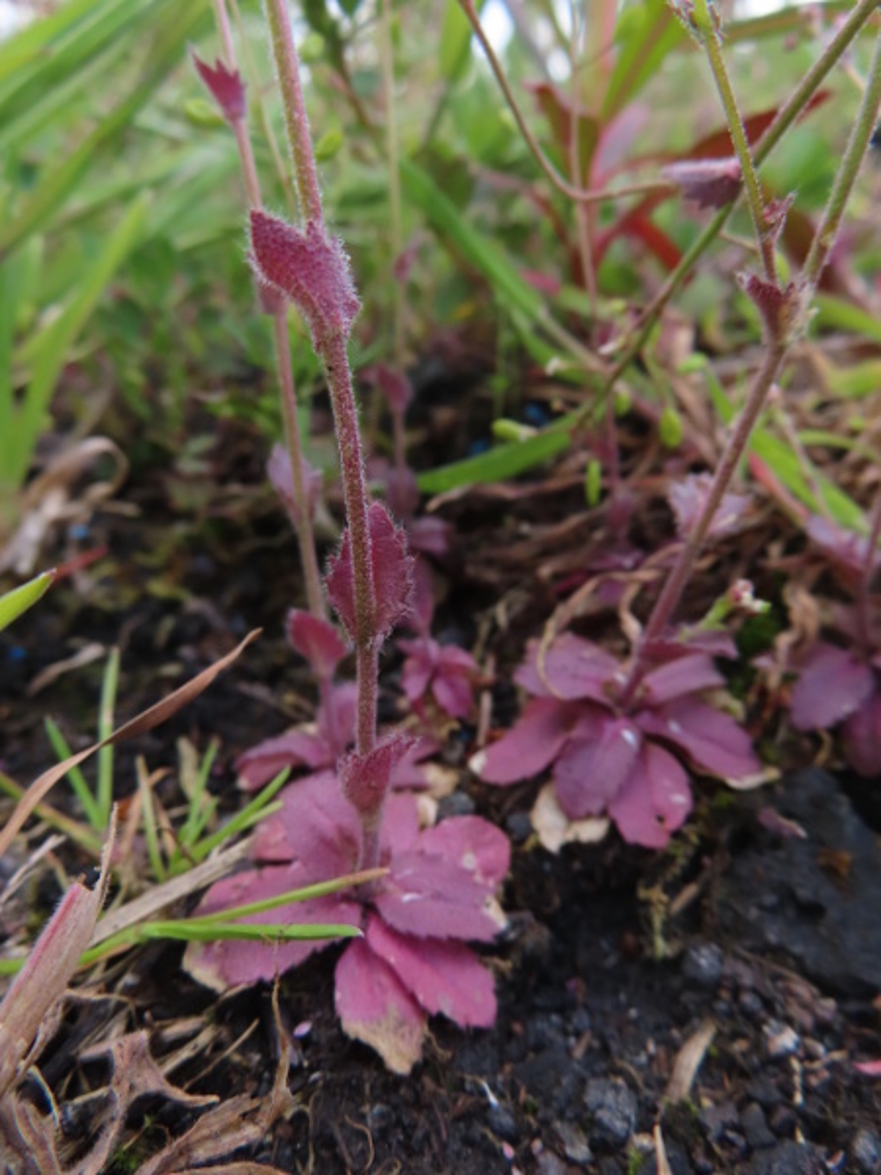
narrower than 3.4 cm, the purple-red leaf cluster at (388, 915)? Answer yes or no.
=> Yes
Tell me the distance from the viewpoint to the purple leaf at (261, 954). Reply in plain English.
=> Approximately 10.6 cm.
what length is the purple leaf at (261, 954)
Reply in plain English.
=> 1.4 cm, roughly.
